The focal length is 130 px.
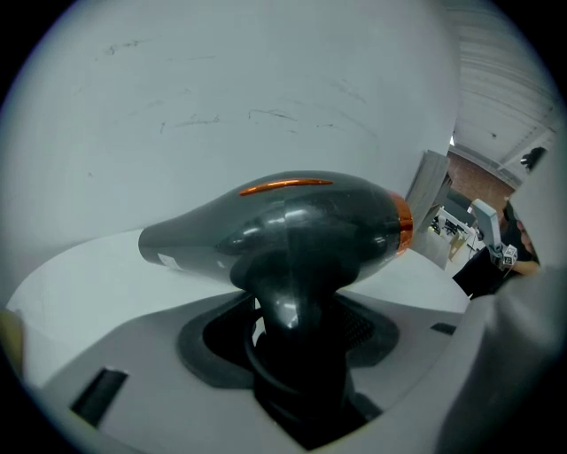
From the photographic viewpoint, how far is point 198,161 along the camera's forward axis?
0.574ft

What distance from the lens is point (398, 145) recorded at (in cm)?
33.9

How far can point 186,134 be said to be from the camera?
145 mm

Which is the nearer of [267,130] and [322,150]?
[267,130]

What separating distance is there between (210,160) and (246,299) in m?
0.204

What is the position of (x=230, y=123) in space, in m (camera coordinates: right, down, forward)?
(-0.082, -0.154, 0.165)

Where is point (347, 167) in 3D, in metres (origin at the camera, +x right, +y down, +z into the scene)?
(0.159, -0.149, 0.305)

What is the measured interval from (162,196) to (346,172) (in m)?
0.399

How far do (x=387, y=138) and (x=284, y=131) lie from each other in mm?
343

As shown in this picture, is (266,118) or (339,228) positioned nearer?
(339,228)

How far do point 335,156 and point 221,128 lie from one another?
0.780 ft

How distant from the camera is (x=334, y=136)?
24.3cm

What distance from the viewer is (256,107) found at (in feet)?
0.541

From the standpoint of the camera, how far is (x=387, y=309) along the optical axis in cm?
5.8

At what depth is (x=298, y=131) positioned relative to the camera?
21.3cm

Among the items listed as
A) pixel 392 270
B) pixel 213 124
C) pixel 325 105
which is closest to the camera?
pixel 213 124

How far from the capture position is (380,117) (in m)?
0.253

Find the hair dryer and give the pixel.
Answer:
(284, 231)
